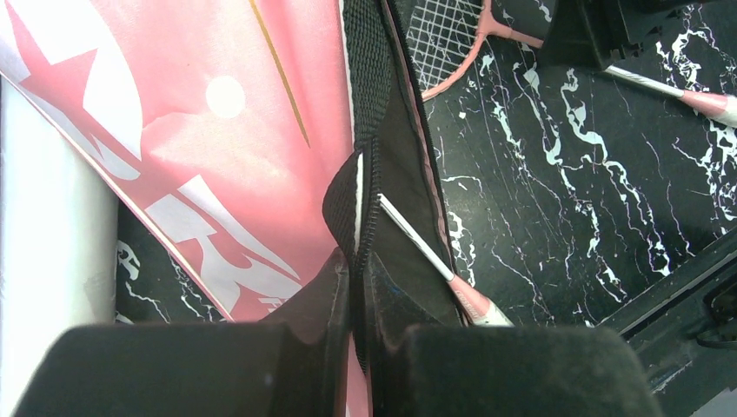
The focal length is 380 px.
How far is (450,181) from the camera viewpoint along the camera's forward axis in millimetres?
345

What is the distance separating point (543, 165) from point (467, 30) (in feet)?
0.477

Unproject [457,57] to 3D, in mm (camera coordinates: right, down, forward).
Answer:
(87, -140, 340)

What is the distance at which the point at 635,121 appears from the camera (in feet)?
1.240

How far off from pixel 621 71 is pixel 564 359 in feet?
1.453

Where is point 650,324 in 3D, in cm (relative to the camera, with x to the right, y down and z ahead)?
(31.0, 12.0, 39.9)

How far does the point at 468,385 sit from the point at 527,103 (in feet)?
1.234

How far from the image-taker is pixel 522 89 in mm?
353

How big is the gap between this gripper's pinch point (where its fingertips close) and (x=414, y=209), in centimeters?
11.9

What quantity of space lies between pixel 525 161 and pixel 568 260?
0.361 ft

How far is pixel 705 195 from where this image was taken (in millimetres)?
400

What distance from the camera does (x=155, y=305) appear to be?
11.99 inches

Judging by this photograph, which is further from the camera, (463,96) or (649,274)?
(649,274)

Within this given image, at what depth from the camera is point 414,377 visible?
0.034 m

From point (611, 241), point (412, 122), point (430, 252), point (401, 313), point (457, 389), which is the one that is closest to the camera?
point (457, 389)

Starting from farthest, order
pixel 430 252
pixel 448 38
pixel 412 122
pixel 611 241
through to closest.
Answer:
pixel 611 241 > pixel 448 38 > pixel 430 252 > pixel 412 122

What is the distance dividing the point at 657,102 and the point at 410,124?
12.20 inches

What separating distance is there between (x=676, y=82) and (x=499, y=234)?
0.819ft

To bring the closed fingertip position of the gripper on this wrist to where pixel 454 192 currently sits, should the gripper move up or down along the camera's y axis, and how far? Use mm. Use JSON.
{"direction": "up", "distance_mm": 36}

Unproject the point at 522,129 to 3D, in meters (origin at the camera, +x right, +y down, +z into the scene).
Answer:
(0.153, -0.079, 0.356)

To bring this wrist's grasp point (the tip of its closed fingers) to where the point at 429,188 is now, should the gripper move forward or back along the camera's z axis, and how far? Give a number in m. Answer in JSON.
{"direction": "forward", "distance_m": 0.110}

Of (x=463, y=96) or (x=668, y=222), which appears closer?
(x=463, y=96)

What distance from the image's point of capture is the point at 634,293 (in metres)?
0.391

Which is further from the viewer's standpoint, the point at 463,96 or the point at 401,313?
the point at 463,96

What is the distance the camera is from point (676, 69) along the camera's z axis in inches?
15.09

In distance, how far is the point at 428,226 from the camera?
0.266m

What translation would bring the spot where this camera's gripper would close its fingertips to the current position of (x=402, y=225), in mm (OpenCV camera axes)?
(31, -9, 110)
